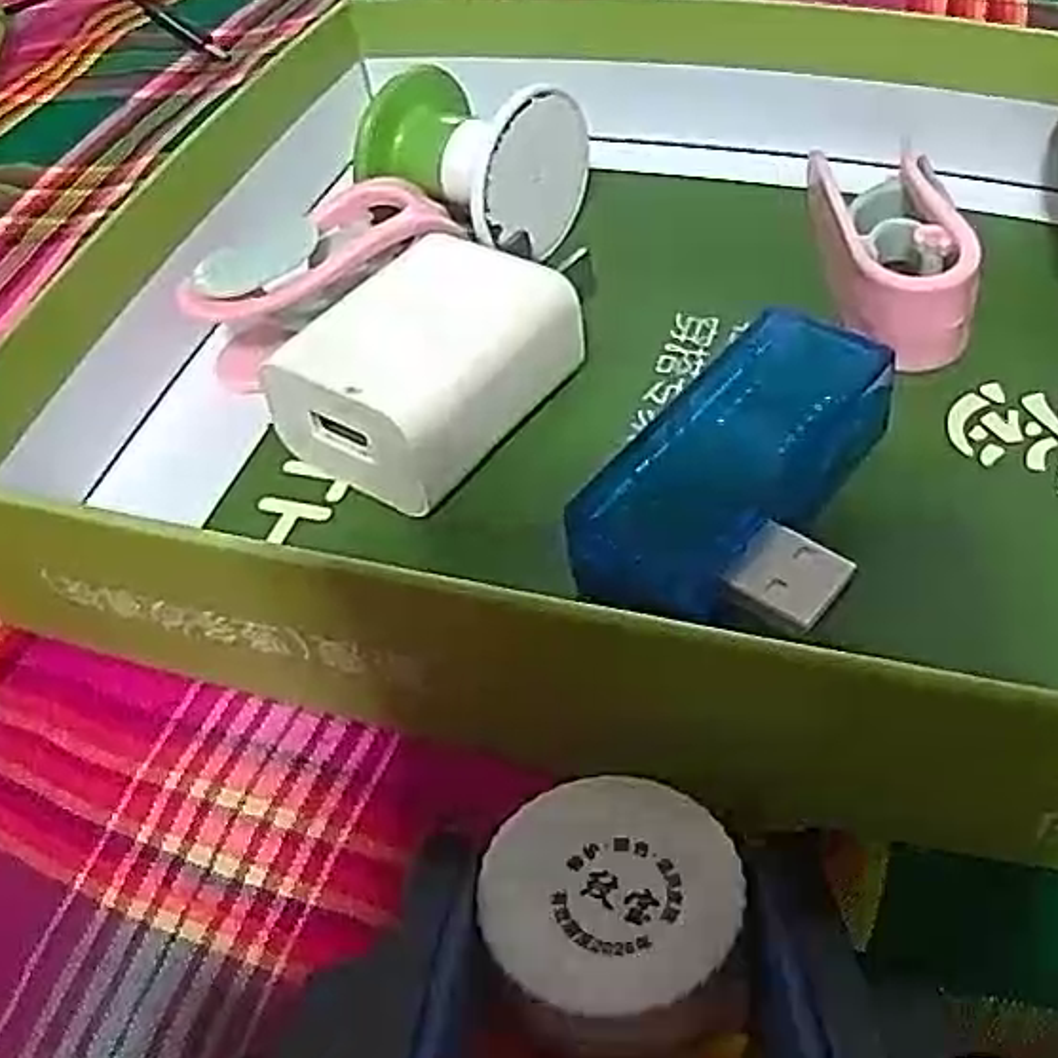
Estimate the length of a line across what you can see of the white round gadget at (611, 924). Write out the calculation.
Actual size ~ 2.8 cm
Edge pixels: (611, 777), (611, 1057)
Size in pixels = 1057 - 777 = 280 px
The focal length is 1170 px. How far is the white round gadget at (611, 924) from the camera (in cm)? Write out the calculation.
Distance = focal length * actual size / size in pixels = 1170 * 2.8 / 280 = 11.7 cm
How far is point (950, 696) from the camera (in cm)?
10.4
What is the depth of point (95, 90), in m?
0.299
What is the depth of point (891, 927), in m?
0.125
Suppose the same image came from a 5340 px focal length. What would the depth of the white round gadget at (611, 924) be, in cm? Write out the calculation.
Distance = focal length * actual size / size in pixels = 5340 * 2.8 / 280 = 53.4 cm
